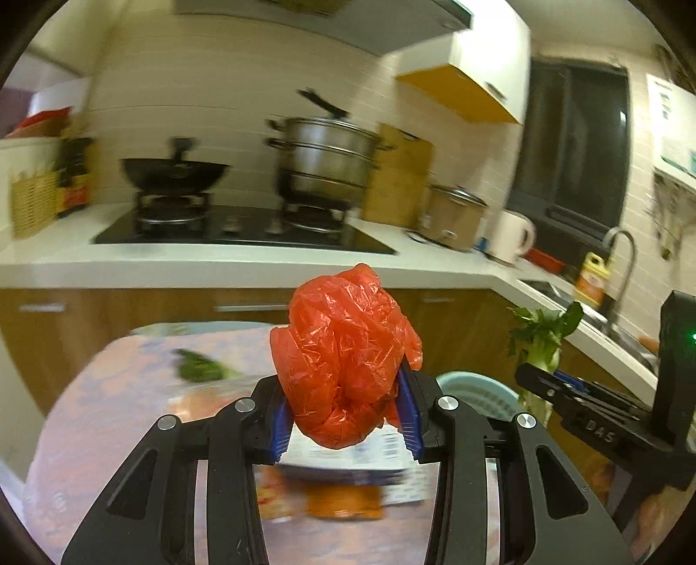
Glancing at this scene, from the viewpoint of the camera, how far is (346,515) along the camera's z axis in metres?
0.187

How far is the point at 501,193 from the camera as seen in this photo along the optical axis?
1.221 metres

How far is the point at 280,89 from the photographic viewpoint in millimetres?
752

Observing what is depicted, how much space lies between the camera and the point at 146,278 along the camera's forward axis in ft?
1.160

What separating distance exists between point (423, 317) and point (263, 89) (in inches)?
37.18

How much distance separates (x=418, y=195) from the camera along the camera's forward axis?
1.184 metres

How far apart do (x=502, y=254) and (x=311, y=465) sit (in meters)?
1.131

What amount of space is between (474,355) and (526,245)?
1.812 ft

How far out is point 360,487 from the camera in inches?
8.27

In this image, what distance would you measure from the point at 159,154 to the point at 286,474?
99.0 cm

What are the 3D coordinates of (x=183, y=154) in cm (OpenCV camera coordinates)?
(-30.0, -24.6, 37.7)

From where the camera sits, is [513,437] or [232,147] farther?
[232,147]

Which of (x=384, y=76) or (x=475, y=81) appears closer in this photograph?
(x=475, y=81)

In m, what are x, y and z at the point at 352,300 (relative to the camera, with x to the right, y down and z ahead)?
(0.002, 0.004, 0.099)

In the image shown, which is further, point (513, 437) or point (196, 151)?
point (196, 151)

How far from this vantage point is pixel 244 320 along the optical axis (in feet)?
1.576

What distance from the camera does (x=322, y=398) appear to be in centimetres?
8.5

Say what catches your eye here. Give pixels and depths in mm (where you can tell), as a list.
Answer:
- white counter [218,261]: 405 mm
- crumpled red plastic bag [346,357]: 91 mm
- round patterned table [109,413]
- green leaf [205,370]: 290 mm
